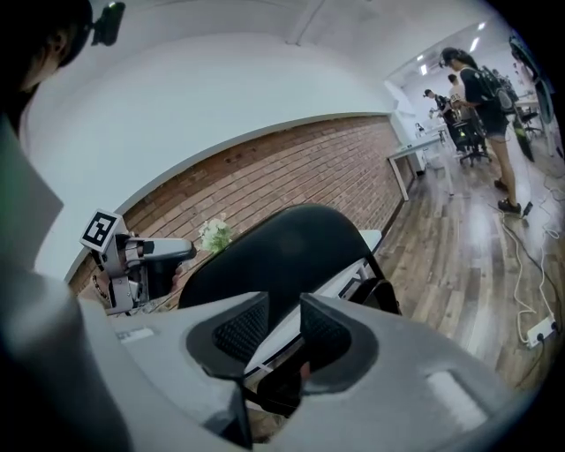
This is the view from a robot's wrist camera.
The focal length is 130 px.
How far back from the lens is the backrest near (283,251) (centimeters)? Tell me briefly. The z-distance from the camera to the backrest near (283,251) is 23.0 centimeters.
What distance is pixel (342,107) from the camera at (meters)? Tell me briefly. In this image, the depth of pixel (342,107) is roughly 1.019 meters.
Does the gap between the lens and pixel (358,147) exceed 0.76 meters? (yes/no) Yes
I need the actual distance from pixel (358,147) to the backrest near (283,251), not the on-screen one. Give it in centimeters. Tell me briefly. Pixel (358,147) and the backrest near (283,251) are 162.6 centimeters apart.
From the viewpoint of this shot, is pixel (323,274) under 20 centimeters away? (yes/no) No
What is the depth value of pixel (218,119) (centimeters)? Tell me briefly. From the viewpoint of this photo, pixel (218,119) is 60.3 centimeters away.
